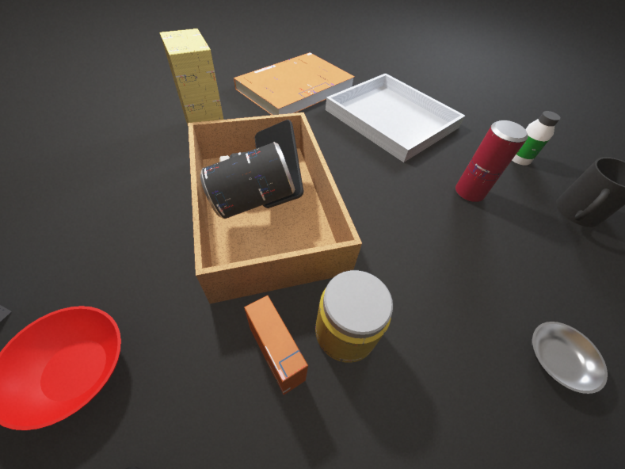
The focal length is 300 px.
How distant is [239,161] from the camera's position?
0.393 m

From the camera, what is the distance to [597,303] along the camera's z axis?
437 millimetres

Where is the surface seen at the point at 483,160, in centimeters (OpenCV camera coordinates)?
(27.0, -11.7, 48.3)

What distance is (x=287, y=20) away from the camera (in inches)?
40.29

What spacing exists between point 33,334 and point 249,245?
0.263m

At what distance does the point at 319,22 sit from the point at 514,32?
2.292 ft

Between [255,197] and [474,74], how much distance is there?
2.652ft

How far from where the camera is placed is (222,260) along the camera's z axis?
43.8 cm

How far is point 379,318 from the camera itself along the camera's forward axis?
0.991 feet

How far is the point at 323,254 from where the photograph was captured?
1.243 feet

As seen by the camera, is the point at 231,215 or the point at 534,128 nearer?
the point at 231,215

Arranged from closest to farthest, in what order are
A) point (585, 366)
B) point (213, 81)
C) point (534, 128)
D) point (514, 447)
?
point (514, 447) < point (585, 366) < point (213, 81) < point (534, 128)

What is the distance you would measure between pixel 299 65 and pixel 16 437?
82.5 centimetres

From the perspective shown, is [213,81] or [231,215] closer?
[231,215]

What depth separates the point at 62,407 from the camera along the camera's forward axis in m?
0.312

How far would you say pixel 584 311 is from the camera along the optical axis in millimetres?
427

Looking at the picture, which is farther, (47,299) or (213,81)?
(213,81)

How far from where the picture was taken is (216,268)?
0.347m

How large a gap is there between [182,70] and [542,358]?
65.4 cm

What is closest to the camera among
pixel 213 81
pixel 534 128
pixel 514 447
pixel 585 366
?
pixel 514 447

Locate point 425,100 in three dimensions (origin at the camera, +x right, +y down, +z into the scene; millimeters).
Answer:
(263, -313, 713)

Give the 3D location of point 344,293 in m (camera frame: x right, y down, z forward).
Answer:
(0.032, 0.062, 0.317)

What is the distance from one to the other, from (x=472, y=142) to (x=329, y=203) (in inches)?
15.93
